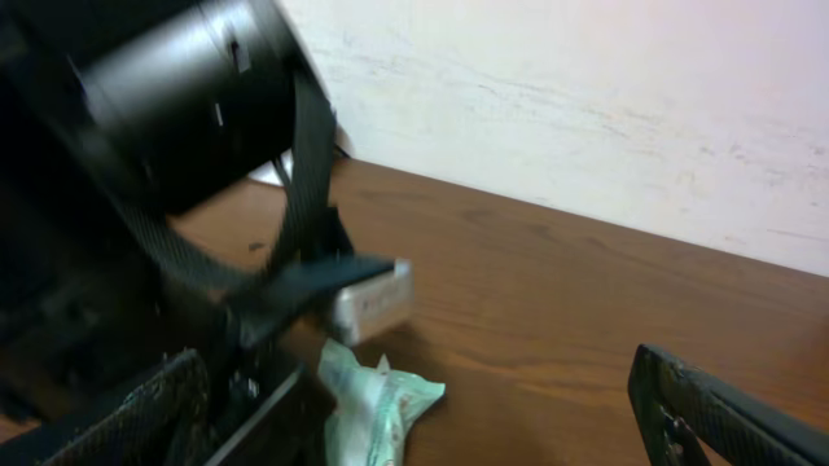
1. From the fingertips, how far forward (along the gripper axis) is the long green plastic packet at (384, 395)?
Close to 11.0 centimeters.
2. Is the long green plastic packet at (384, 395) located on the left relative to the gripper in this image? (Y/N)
Y
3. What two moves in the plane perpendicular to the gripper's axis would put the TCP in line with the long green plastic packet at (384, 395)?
It's 1.6 centimeters left and 11.7 centimeters down in the gripper's frame.
